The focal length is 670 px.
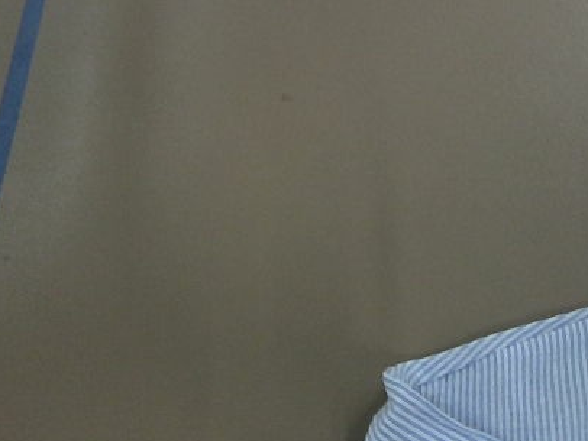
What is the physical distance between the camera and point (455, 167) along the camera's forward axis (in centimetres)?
27.1

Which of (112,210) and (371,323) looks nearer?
(371,323)

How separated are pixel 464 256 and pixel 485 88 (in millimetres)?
77

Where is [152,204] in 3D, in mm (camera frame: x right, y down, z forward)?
(-57, -6, 278)

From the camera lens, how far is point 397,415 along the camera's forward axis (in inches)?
8.98

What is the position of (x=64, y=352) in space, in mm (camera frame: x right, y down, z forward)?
(-86, 49, 259)

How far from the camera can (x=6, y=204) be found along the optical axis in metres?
0.284

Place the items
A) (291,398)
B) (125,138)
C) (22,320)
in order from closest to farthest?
(291,398) < (22,320) < (125,138)

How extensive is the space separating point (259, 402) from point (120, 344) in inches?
2.26

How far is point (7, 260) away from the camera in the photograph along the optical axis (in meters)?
0.275

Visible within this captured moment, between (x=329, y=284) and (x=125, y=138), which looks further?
(x=125, y=138)

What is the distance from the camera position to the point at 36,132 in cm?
29.5

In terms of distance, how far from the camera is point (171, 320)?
25.9 cm

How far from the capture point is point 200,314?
25.9cm

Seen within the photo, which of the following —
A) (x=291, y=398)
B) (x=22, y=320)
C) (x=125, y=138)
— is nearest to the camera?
(x=291, y=398)

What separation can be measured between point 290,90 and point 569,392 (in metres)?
0.165

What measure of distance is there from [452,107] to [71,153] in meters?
0.161

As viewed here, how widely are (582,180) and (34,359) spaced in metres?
0.224

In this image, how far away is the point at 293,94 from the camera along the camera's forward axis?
0.953 feet

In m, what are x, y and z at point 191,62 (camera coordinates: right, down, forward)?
(-0.045, -0.070, 0.302)

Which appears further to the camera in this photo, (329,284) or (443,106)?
(443,106)

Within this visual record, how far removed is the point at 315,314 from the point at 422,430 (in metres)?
0.058

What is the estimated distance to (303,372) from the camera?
0.812ft
